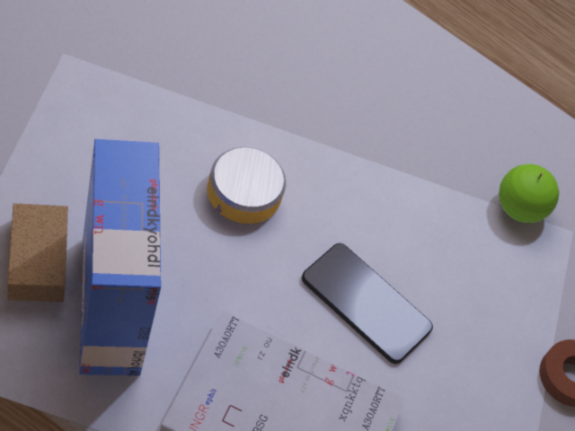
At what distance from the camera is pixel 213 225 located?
138.8 centimetres

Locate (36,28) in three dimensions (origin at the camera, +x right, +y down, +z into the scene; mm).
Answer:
(-295, -220, 1484)

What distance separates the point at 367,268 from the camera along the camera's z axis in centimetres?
138.9

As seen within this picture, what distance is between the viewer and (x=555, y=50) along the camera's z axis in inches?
96.89

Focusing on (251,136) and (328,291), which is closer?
(328,291)

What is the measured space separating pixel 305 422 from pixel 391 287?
198mm

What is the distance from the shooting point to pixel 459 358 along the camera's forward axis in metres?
1.361

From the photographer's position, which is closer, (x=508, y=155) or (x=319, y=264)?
(x=319, y=264)

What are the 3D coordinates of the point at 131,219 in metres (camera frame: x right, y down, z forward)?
(-0.142, 0.004, 1.150)

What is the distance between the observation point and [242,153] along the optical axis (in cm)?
140.3

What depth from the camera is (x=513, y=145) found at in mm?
1532

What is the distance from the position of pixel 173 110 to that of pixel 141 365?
33.9 centimetres

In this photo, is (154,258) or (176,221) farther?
(176,221)

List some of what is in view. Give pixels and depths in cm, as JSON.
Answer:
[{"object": "can", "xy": [246, 185], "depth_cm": 138.2}]

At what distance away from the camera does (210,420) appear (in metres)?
1.245

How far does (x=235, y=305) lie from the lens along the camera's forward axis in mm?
1341

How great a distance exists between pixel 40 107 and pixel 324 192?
33.6 cm

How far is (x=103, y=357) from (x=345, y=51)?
53.4cm
